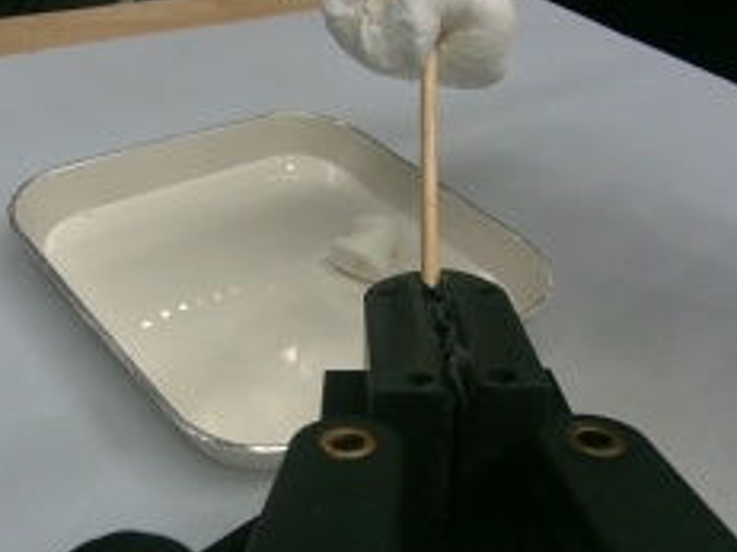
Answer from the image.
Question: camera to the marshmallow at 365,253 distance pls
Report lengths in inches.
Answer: ~10.2 inches

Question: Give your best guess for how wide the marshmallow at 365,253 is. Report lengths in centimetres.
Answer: ~2.8 centimetres

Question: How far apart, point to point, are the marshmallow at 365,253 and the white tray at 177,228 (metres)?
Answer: ~0.072 metres

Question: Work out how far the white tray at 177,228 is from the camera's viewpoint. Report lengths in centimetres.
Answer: ~26.2 centimetres

